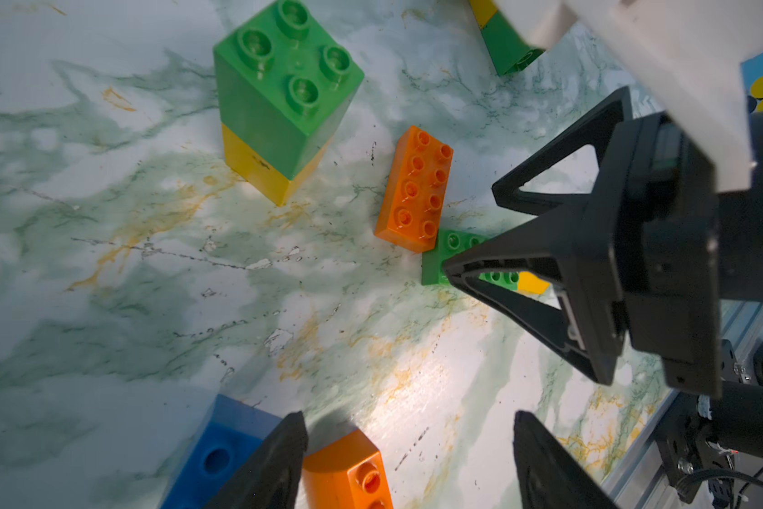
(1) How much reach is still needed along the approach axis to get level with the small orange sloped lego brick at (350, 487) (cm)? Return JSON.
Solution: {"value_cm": 1.1}
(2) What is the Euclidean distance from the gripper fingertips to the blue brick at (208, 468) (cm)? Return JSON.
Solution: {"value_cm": 6.5}
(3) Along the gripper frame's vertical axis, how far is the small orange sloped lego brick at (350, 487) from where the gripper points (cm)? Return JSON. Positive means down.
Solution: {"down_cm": 5.2}
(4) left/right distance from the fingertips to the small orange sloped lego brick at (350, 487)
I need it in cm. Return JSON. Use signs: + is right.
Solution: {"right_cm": -2.2}
